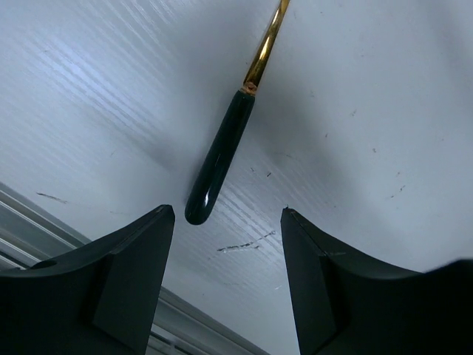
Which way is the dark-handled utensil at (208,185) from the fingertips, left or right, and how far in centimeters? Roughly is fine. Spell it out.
Left: one centimetre
